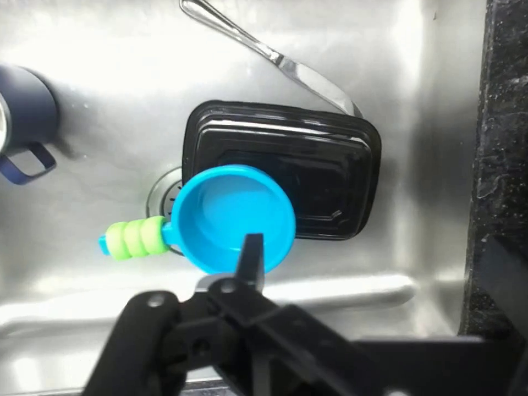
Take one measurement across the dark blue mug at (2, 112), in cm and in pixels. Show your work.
Physical span ≈ 9.8 cm
Endpoints: (0, 171), (5, 66)
Span in the image = √((5 - 0)² + (171 - 66)²) = 105 px
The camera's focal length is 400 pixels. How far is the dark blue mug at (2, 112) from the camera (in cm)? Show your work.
Distance = focal length · physical span / span in the image = 400 · 9.8 / 105 = 37.3 cm
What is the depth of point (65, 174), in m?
0.452
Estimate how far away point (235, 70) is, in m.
0.430
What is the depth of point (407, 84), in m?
0.442
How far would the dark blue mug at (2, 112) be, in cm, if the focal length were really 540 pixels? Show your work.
Distance = focal length · physical span / span in the image = 540 · 9.8 / 105 = 50.4 cm
